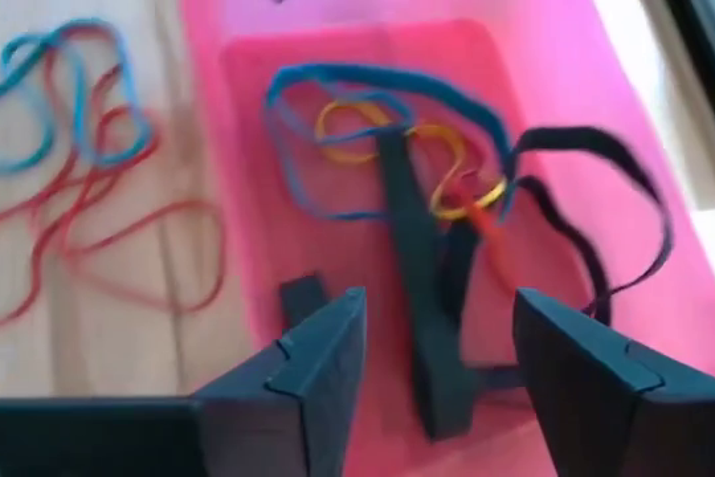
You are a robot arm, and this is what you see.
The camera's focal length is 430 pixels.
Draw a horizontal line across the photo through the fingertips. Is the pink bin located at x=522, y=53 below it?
No.
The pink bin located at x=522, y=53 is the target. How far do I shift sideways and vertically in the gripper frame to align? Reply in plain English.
To line the gripper up with the pink bin located at x=522, y=53 in its own frame, it should move 6.2 cm right and 6.9 cm up.
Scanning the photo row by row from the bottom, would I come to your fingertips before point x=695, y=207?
Yes.
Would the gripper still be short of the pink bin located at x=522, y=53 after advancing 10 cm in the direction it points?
Yes
